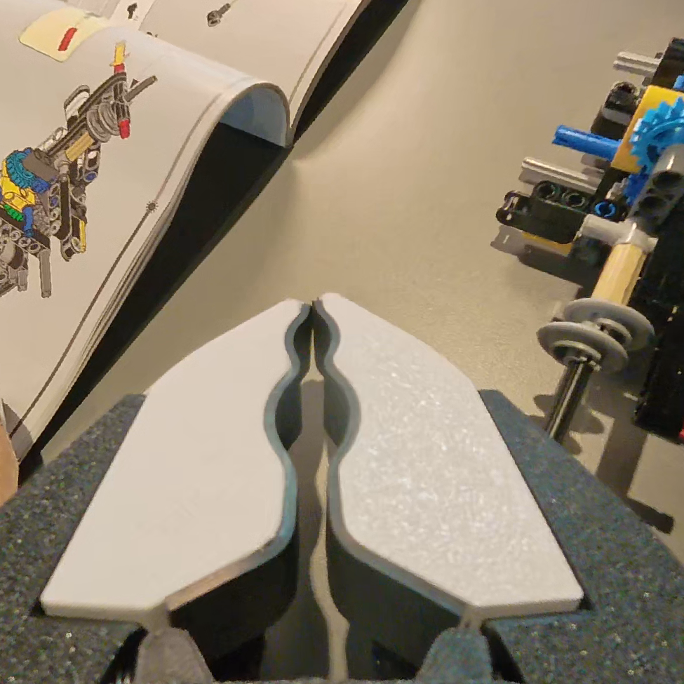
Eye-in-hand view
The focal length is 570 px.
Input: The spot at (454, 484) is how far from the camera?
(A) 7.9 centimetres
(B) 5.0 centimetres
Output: (A) 7.9 centimetres
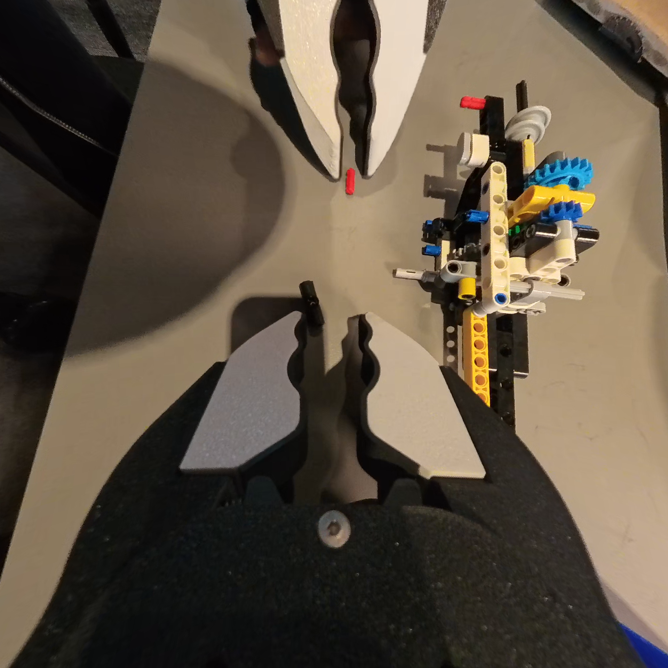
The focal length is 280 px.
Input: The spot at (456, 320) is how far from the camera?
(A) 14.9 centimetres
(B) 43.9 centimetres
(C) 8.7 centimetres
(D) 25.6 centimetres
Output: (A) 14.9 centimetres
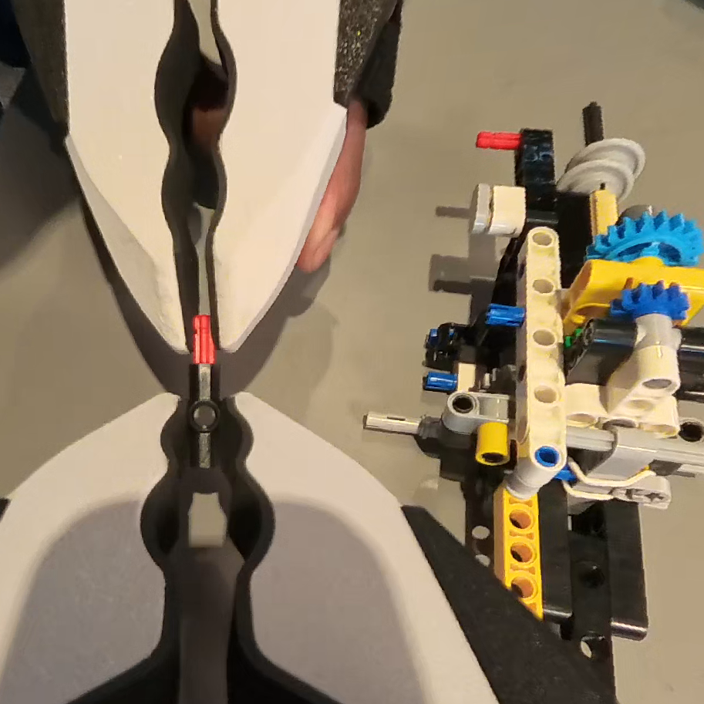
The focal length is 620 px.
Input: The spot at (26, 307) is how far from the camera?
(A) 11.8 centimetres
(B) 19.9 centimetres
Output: (B) 19.9 centimetres
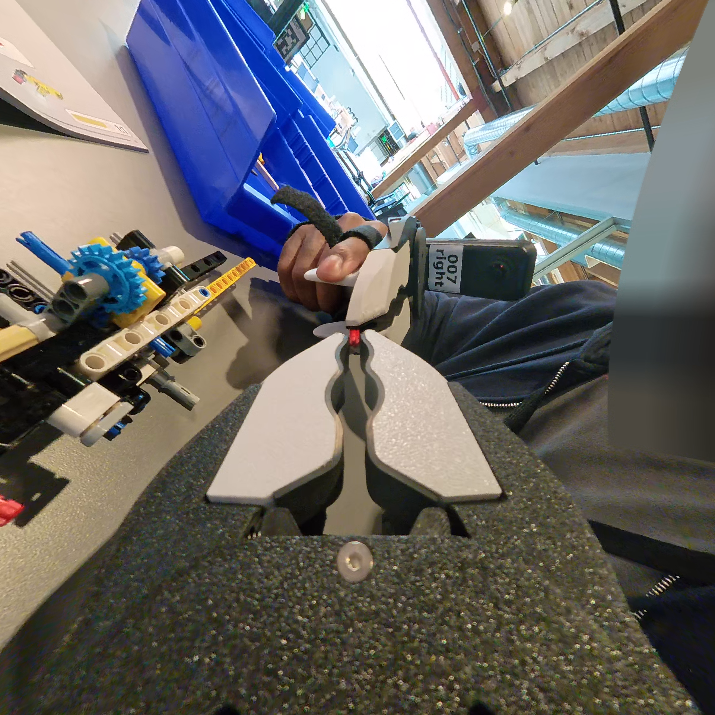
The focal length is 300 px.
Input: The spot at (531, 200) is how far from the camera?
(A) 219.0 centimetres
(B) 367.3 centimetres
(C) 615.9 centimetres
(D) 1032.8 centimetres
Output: (B) 367.3 centimetres
